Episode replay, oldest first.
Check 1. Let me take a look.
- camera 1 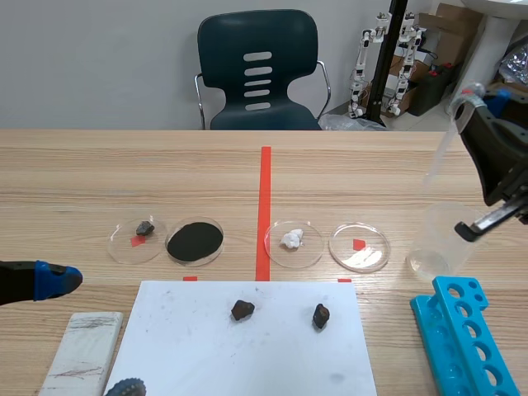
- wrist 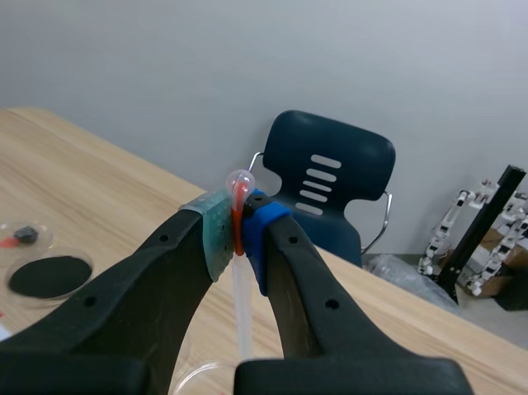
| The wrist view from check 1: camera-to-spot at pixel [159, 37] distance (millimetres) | 982 |
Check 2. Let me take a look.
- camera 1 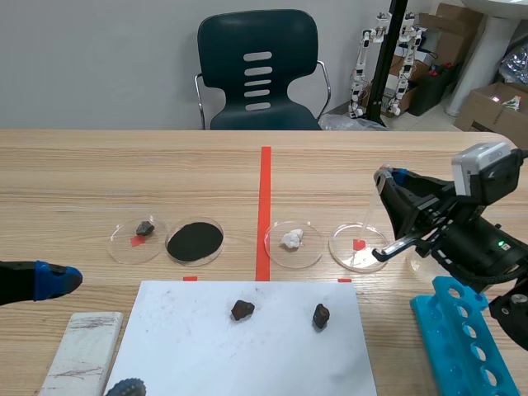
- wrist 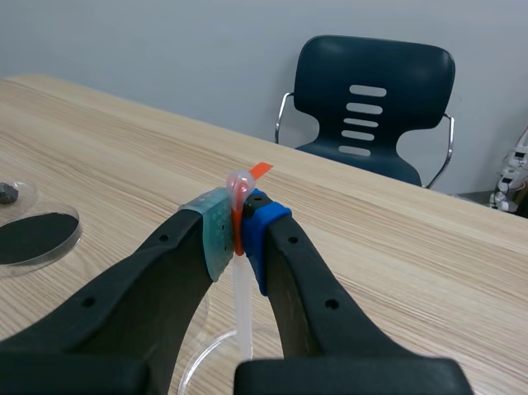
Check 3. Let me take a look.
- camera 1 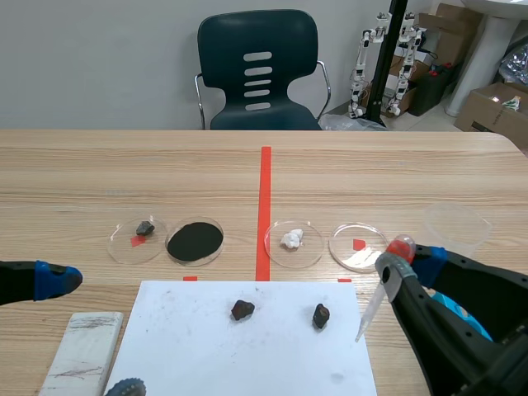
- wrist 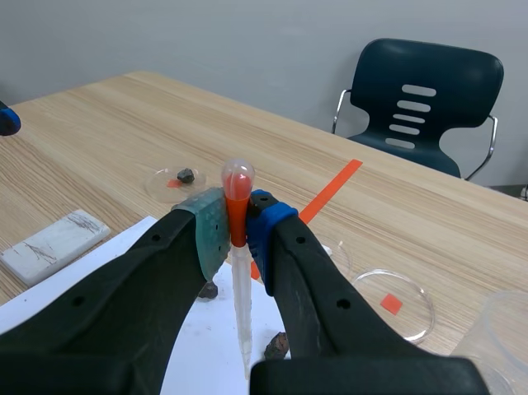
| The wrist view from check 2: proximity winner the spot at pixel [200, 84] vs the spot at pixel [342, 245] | spot at pixel [342, 245] |
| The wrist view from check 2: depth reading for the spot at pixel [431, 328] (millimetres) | 247 |
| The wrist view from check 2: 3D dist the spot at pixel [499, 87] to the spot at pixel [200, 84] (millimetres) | 1037 |
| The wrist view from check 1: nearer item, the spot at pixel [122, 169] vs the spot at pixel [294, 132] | spot at pixel [122, 169] |
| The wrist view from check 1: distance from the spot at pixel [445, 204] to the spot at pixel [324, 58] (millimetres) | 903 |
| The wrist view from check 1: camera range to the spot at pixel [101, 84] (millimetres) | 1029 |
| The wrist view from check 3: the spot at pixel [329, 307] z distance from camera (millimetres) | 64 |
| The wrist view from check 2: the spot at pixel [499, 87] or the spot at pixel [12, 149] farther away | spot at pixel [499, 87] |
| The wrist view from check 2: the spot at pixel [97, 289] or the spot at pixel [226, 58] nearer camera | spot at pixel [97, 289] |
